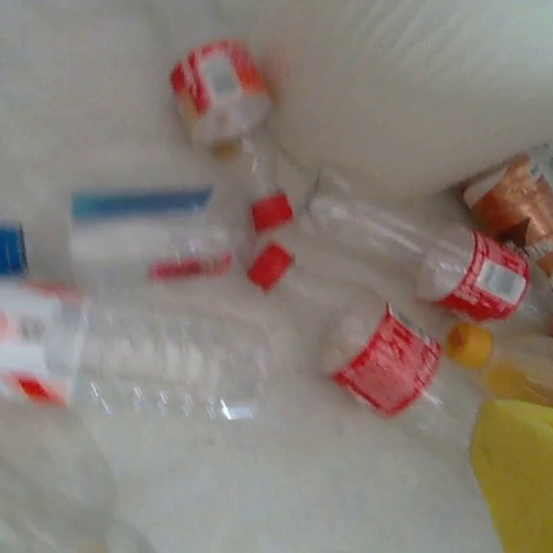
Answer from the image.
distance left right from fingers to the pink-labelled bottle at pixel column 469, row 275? The side offset from the fingertips to the pink-labelled bottle at pixel column 469, row 275 works out to 16.8 cm to the right.
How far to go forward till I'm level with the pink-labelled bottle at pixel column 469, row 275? The forward distance from the fingertips along the tool axis to the pink-labelled bottle at pixel column 469, row 275 is 24.2 cm.
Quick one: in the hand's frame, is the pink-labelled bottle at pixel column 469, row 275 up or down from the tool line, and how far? The up/down offset of the pink-labelled bottle at pixel column 469, row 275 from the tool axis, in the tool frame, is 11.6 cm down.
